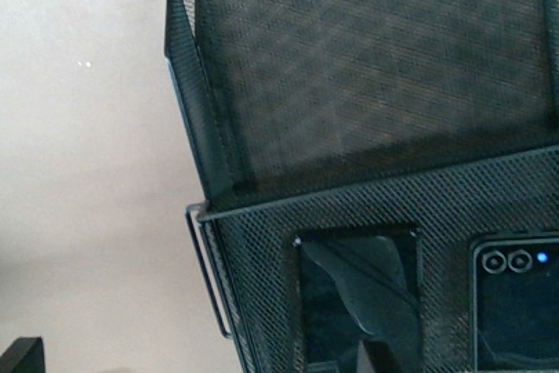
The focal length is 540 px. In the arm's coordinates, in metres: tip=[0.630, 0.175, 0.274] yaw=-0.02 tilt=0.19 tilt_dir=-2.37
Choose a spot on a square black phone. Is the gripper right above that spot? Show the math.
Square black phone: at (540, 285)
Going straight down, the gripper lands at: (271, 148)
Error right in the picture ≈ 0.157 m
Error up in the picture ≈ -0.040 m
Picture right, in the arm's axes = (cos(yaw), sin(yaw)) = (cos(-0.02), sin(-0.02)) = (1.000, -0.020)
Picture up, in the arm's axes = (-sin(yaw), cos(yaw)) = (0.020, 1.000)
Move = error right × picture right + error up × picture up = 0.157 × (1.000, -0.020) + (-0.040) × (0.020, 1.000) = (0.156, -0.043) m
Goal = tip + move = (0.630, 0.175) + (0.156, -0.043) = (0.786, 0.132) m
Distance to move = √(0.156² + (-0.043)²) = 0.162 m
Lined up (within 0.02 m)? 0.162 ≥ 0.02, so no
